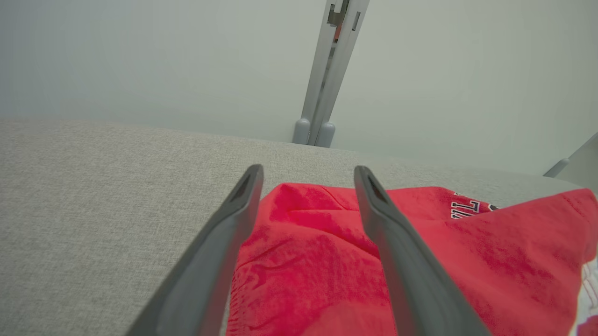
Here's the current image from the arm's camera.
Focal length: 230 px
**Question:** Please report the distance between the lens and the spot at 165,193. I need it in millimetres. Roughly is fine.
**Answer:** 200

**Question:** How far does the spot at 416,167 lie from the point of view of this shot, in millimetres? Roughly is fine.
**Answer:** 328

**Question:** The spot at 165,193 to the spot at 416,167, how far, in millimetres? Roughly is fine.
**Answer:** 315

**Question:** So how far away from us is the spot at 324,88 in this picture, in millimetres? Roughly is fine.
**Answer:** 550

